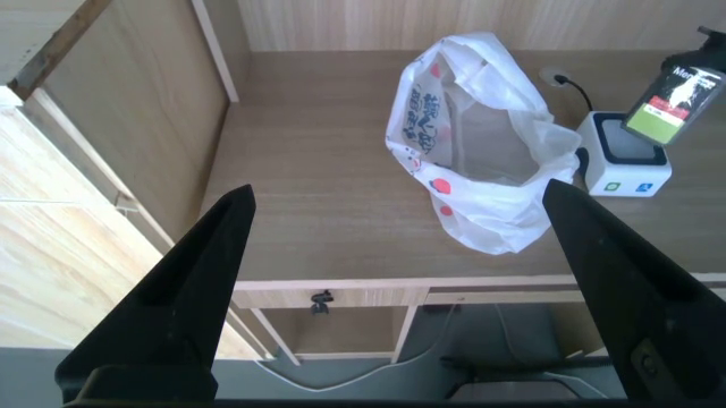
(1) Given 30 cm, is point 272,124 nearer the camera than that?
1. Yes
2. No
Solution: 2
